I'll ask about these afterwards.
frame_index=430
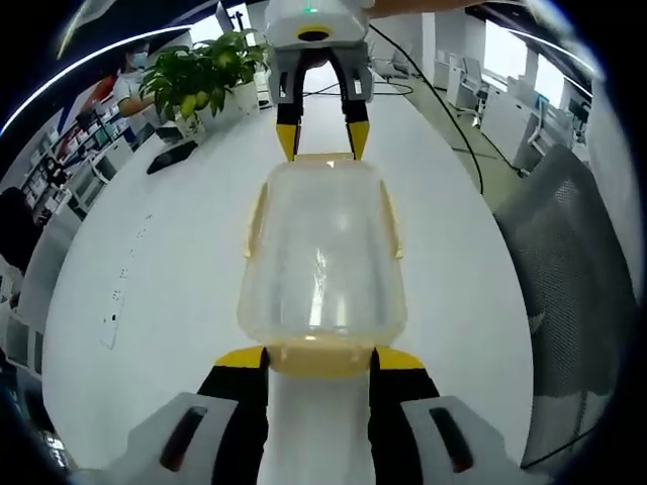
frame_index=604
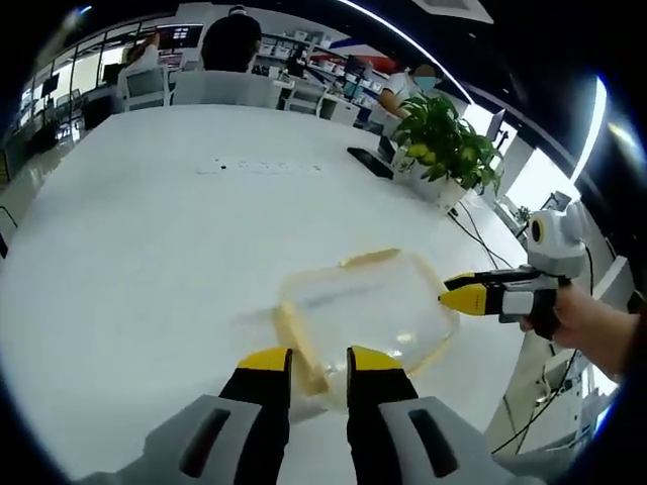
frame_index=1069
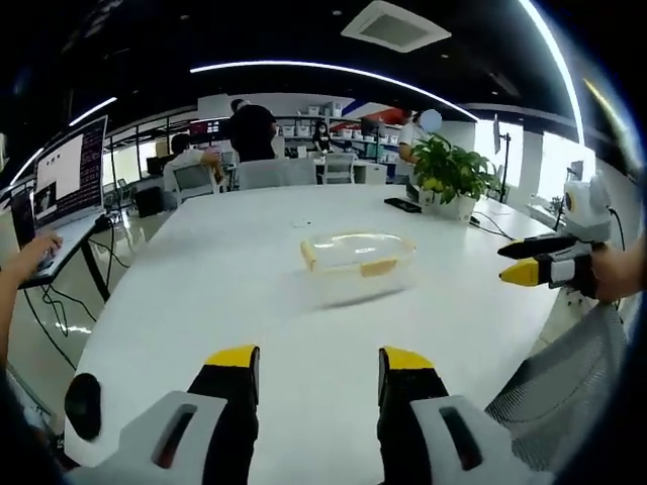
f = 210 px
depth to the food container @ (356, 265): 11.5in.
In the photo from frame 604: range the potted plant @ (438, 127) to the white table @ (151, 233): 26.4in.
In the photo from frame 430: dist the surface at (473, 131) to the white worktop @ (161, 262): 132.1in.
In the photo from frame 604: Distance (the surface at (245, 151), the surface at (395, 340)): 17.7in.
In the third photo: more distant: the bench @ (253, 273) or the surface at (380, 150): The surface at (380, 150).
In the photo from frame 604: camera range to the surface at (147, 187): 9.7in.
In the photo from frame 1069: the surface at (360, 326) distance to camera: 10.8in.
